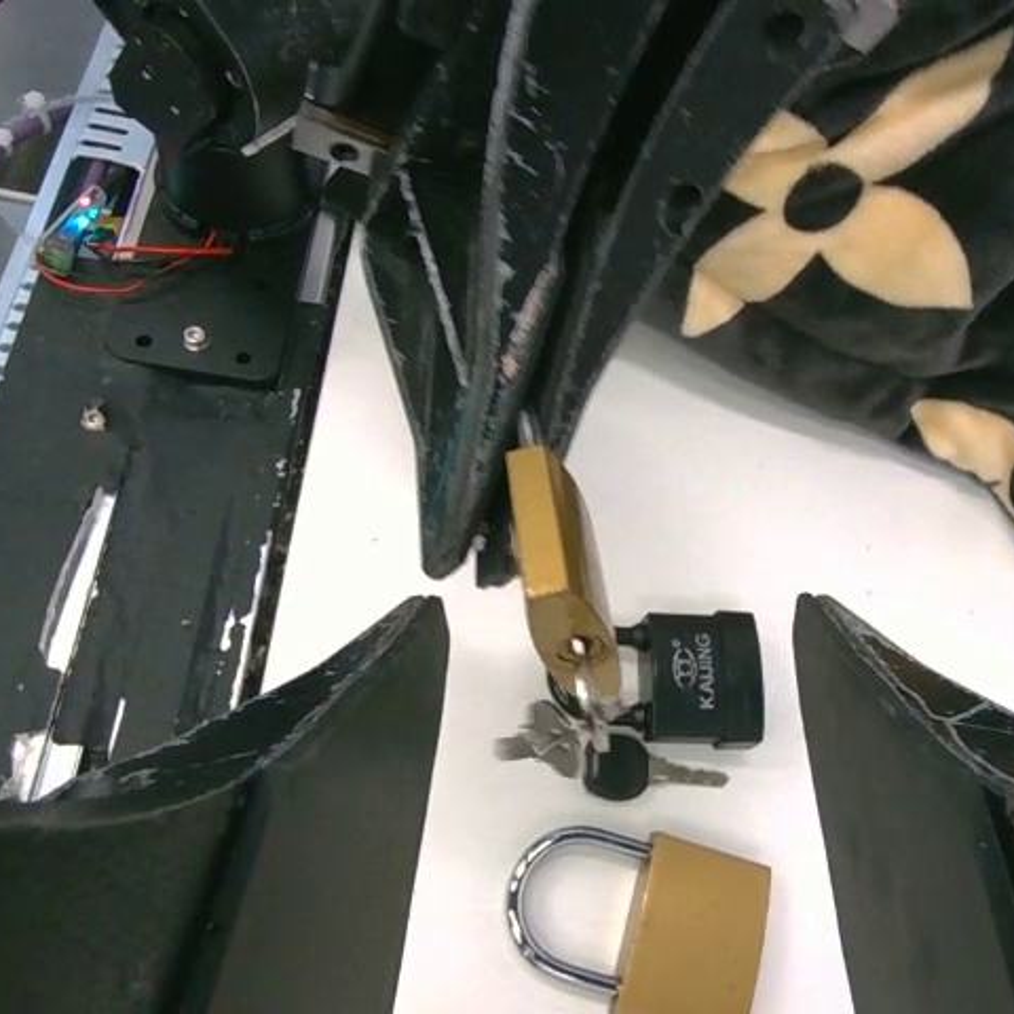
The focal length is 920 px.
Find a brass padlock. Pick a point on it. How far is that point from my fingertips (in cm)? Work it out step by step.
Where the fingertips would meet: pixel (621, 613), depth: about 15.0 cm
Brass padlock: pixel (693, 930), depth: about 34.1 cm
Ahead = object depth - fingertip depth = 34.1 - 15.0 = 19.1 cm
Right of the fingertips: about 2.5 cm
Down from the fingertips: about 14.1 cm
Straight-line distance = sqrt(ahead^2 + right^2 + down^2) = sqrt(19.1^2 + 2.5^2 + 14.1^2) = 23.9 cm
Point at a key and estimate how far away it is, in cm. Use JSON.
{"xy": [626, 770], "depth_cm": 37.0}
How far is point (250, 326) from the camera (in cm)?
40.1
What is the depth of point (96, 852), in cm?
5.1
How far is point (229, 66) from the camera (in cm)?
31.5
